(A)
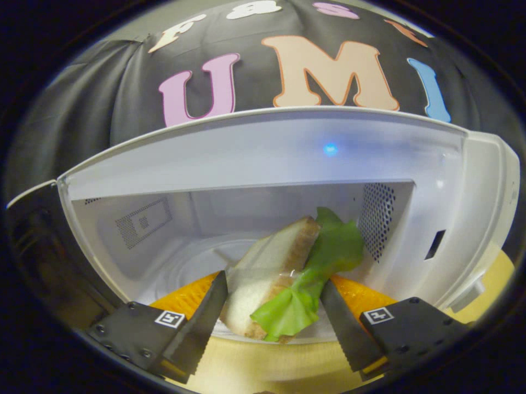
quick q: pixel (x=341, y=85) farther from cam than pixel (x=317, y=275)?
Yes.
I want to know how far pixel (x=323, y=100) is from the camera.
~34.6 cm.
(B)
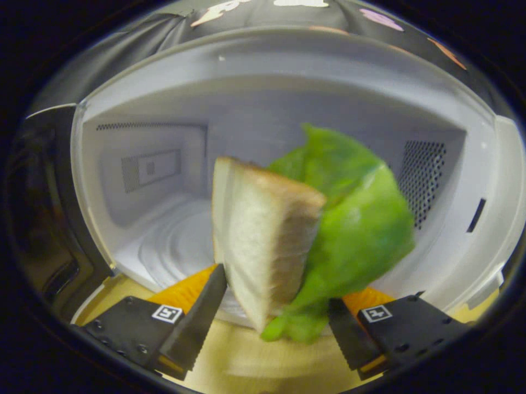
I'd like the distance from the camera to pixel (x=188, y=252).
~17.5 cm.
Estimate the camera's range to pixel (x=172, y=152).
~26.3 cm.
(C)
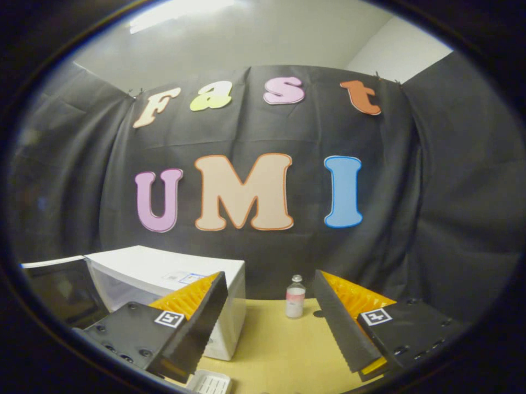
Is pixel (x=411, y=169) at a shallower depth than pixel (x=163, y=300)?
No.
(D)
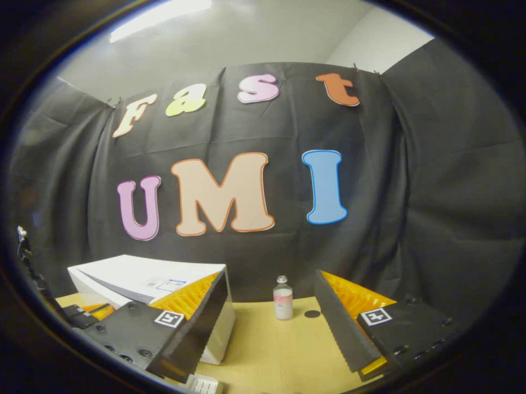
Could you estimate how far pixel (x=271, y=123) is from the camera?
~63.5 cm.
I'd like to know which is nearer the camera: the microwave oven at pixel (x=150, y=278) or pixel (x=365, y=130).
The microwave oven at pixel (x=150, y=278).
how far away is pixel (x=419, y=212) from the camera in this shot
~58.8 cm.
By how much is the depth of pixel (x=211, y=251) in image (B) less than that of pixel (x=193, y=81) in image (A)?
19.8 cm.
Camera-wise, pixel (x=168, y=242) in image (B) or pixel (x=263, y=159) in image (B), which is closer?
Pixel (x=168, y=242) in image (B).
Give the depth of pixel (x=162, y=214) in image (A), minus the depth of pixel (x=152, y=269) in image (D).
-7.6 cm.
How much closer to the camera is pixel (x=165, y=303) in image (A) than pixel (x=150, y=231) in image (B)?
12.2 cm.
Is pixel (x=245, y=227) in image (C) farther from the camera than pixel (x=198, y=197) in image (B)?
Yes.
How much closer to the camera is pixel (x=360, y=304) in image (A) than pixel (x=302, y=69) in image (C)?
62.4 cm.
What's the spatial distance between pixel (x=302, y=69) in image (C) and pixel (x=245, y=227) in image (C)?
~95.4 cm.
